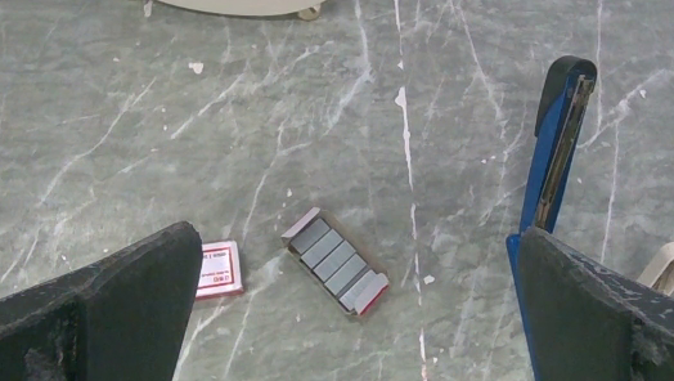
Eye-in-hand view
Please identify which of the spot at pixel (x=380, y=44) and the spot at pixel (x=227, y=241) is nearest the camera. Reply in plain English. Between the spot at pixel (x=380, y=44) and the spot at pixel (x=227, y=241), the one that comes first in depth is the spot at pixel (x=227, y=241).
